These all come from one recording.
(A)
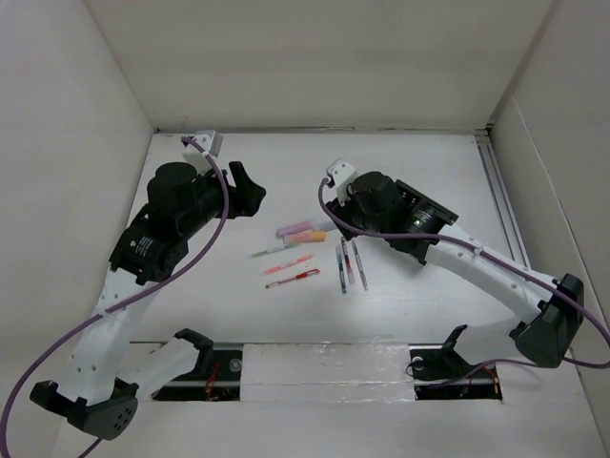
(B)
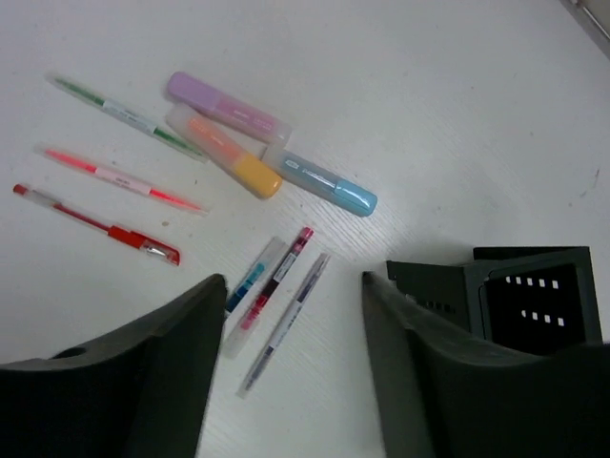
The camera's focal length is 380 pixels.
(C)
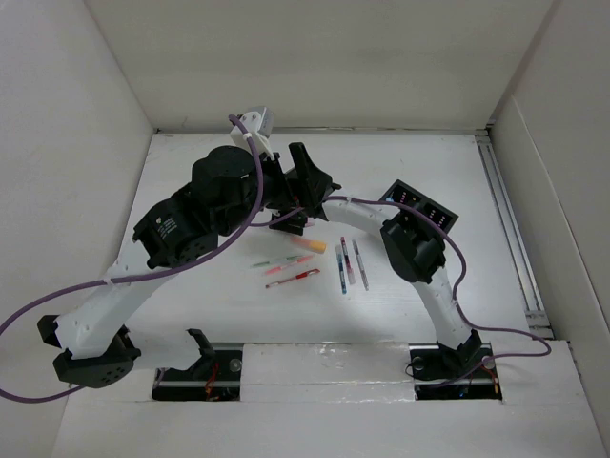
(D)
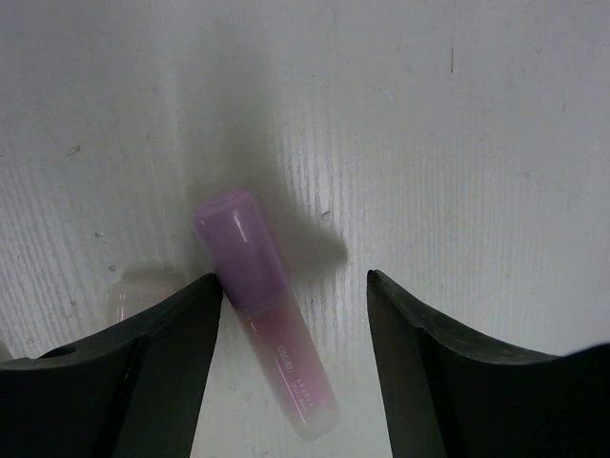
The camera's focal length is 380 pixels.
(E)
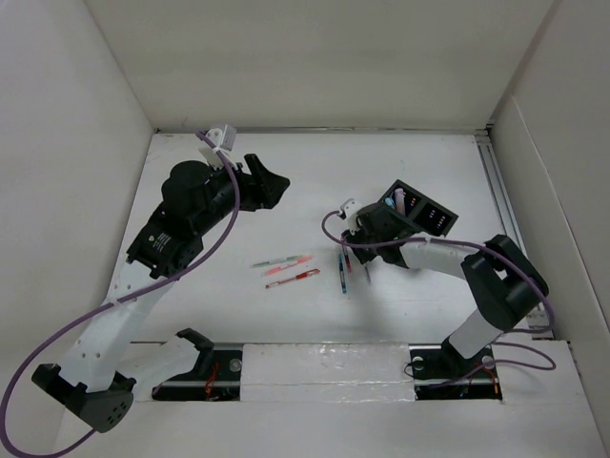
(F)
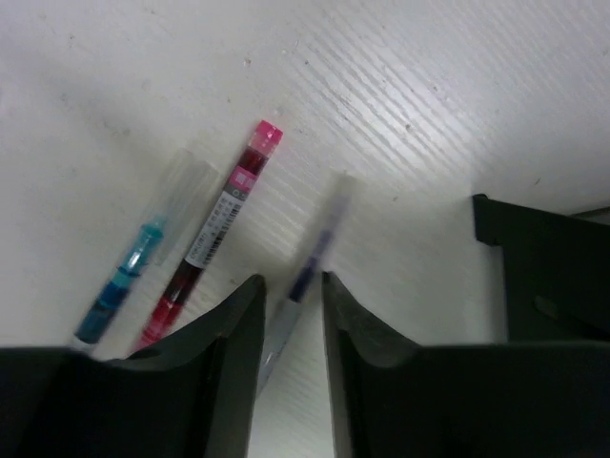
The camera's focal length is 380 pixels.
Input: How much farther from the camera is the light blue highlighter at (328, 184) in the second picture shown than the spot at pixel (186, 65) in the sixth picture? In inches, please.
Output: 8.8 inches.
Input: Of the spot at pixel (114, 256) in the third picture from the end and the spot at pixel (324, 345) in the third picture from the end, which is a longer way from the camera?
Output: The spot at pixel (324, 345) in the third picture from the end.
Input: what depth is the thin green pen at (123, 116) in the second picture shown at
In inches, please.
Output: 12.8 inches.
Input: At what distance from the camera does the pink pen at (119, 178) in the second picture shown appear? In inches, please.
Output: 12.7 inches.
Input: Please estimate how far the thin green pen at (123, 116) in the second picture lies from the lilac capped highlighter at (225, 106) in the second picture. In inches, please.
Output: 3.5 inches.
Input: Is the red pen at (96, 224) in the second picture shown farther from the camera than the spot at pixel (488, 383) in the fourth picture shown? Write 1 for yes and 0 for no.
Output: 1
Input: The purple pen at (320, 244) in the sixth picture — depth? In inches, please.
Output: 5.8 inches.
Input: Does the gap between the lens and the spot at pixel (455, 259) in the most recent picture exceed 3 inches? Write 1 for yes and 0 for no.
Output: 1
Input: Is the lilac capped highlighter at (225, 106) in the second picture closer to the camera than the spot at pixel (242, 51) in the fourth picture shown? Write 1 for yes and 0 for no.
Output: 0
